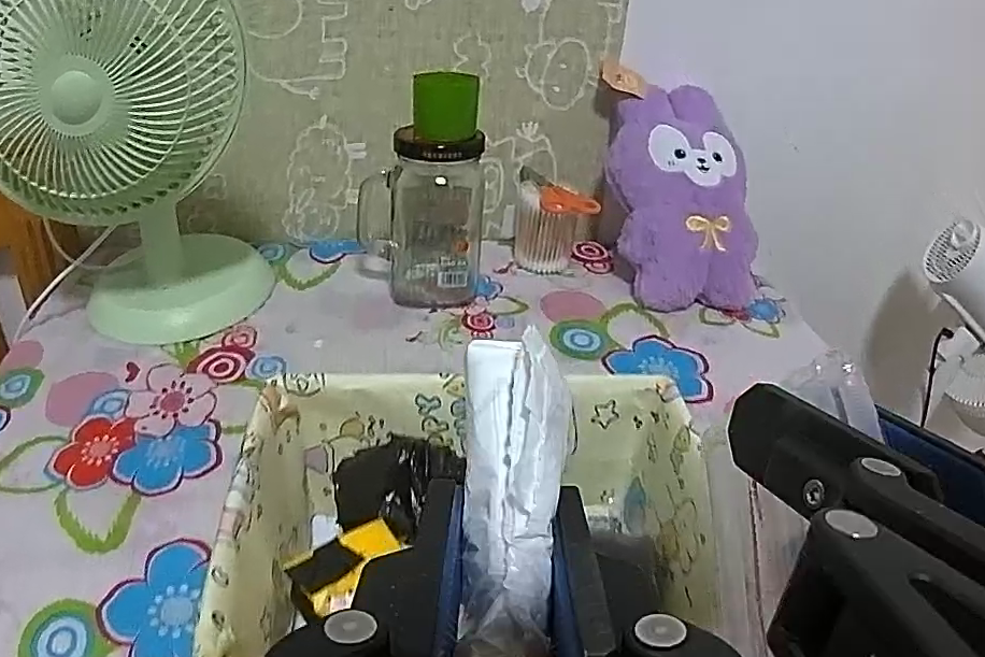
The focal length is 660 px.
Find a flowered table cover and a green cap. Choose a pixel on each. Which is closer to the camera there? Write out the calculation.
Flowered table cover: at (50, 555), depth ≈ 29.4 cm
Green cap: at (444, 99), depth ≈ 47.5 cm
Compare the depths: 29.4 < 47.5
Answer: flowered table cover
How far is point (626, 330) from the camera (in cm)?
54.3
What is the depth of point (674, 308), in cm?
57.5
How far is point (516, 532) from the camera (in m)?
0.100
